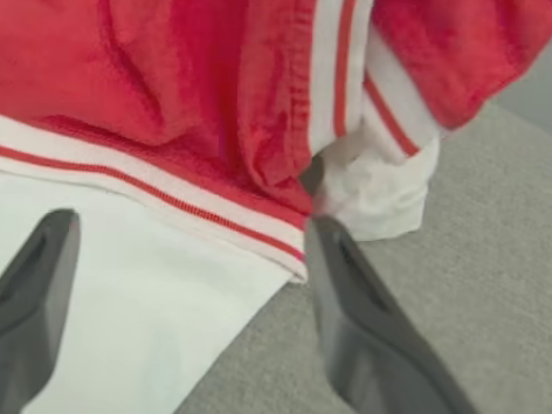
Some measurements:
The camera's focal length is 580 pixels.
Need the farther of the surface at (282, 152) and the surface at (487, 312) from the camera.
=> the surface at (487, 312)
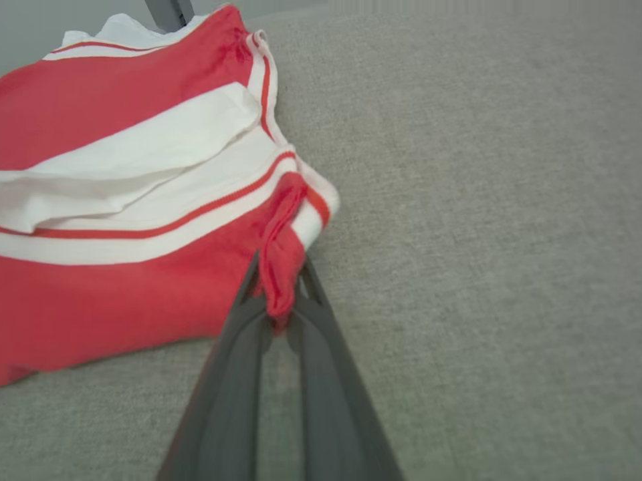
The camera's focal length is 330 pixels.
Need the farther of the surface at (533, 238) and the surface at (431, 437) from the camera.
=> the surface at (533, 238)
